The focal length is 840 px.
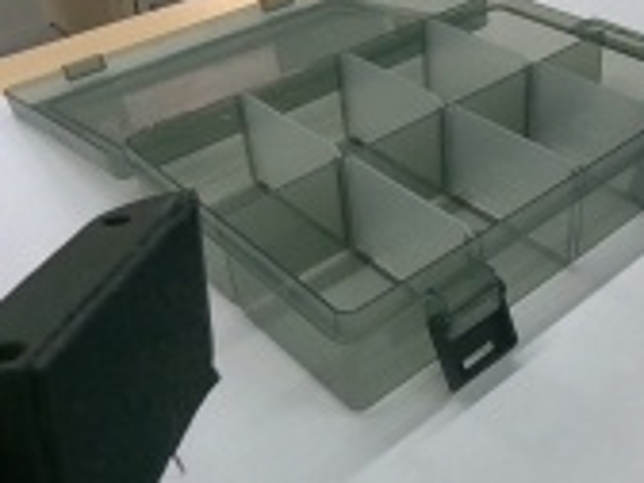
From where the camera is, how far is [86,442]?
0.239ft

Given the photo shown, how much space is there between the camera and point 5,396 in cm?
6.7

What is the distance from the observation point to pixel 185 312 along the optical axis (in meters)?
0.092

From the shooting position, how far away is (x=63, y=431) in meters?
0.069

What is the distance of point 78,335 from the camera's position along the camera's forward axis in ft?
0.234
